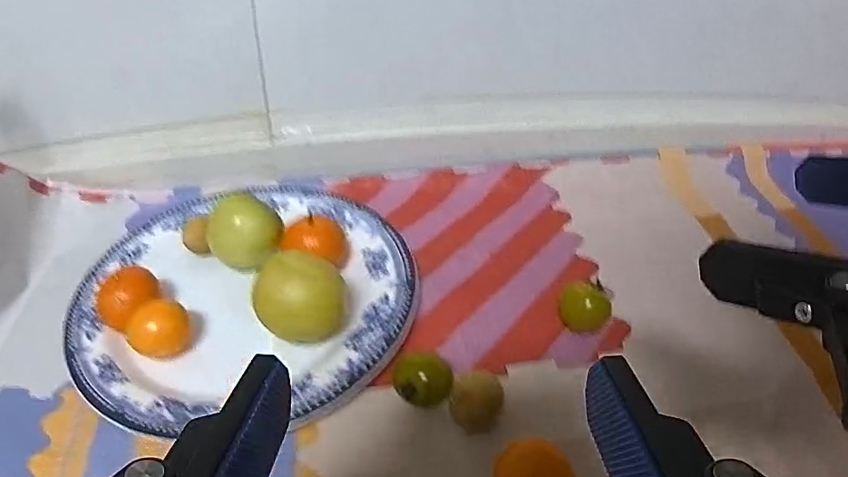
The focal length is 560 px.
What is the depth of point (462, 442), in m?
0.24
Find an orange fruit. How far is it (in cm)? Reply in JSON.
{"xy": [129, 287], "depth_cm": 28.3}
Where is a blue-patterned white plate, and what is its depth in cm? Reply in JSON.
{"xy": [154, 397], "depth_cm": 24.9}
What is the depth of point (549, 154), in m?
0.43
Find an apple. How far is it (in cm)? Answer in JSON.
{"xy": [300, 295], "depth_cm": 27.1}
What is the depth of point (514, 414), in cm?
25.7
